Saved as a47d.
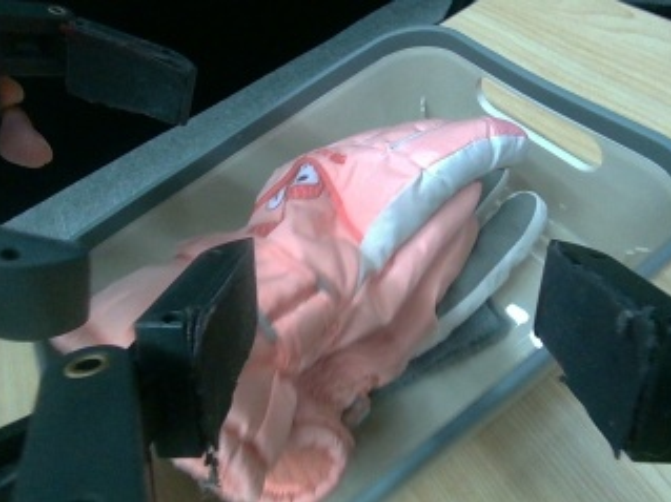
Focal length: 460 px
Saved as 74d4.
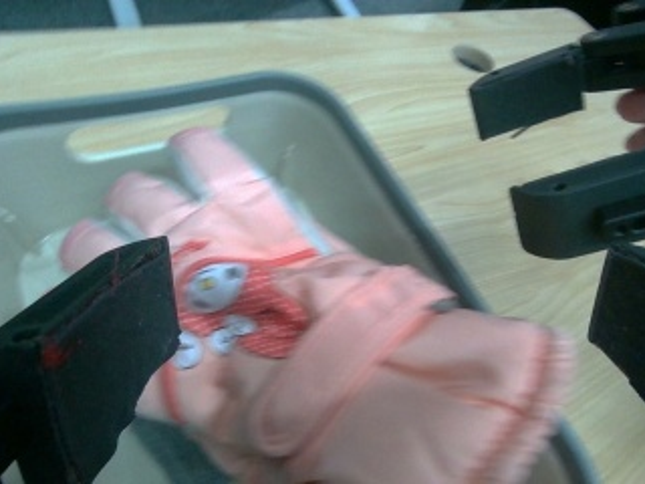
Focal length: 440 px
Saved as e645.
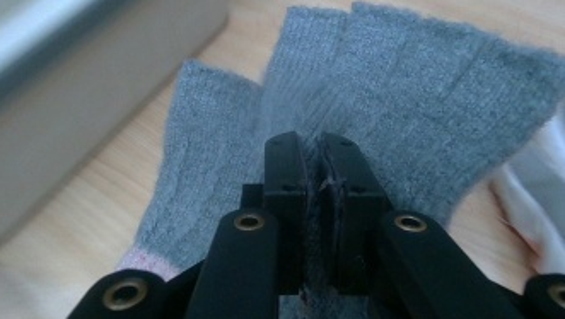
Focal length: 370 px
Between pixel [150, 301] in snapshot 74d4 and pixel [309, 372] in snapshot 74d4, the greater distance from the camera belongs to pixel [309, 372] in snapshot 74d4.
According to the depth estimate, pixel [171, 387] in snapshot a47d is 7.2 cm from the camera.
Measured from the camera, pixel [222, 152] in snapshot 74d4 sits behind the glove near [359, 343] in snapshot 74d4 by 5.8 cm.
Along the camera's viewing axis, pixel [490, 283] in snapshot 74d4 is 31.1 cm out.
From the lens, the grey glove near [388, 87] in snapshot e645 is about 10.8 cm away.
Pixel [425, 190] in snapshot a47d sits 17.5 cm from the camera.
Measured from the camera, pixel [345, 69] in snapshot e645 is 11.3 cm away.
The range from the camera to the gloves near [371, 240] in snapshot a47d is 16.7 cm.
